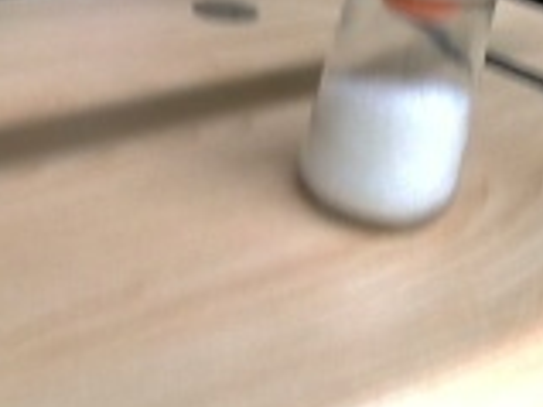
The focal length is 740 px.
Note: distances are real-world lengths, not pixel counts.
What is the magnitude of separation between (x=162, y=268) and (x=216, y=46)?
0.28 m

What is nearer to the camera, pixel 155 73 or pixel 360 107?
pixel 360 107

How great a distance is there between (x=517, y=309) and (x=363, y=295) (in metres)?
0.06

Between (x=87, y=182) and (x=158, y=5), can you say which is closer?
(x=87, y=182)

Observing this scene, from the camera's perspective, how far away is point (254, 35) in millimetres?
579

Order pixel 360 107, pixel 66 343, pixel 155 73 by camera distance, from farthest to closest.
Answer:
pixel 155 73 > pixel 360 107 > pixel 66 343

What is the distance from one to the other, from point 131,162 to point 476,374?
0.20m

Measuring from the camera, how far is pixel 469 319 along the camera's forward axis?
1.037ft

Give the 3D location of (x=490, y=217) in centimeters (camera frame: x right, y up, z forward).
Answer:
(10.5, -0.6, 38.9)

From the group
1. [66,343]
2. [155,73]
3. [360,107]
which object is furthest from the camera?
[155,73]

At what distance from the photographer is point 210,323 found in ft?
0.95

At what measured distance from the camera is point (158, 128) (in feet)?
1.39

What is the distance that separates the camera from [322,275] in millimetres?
328

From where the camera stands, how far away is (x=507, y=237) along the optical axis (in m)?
0.38

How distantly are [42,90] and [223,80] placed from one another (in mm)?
120

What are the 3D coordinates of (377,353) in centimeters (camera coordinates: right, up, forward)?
(3.8, -5.6, 29.0)

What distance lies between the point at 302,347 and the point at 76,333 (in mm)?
85

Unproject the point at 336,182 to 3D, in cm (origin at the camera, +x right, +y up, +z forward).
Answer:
(2.9, 1.0, 36.7)

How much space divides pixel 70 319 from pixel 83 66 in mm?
256

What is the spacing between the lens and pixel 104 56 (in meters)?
0.51

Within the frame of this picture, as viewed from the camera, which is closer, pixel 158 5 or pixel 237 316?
pixel 237 316

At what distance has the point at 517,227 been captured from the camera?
0.38m

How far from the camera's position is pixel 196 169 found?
39.0cm
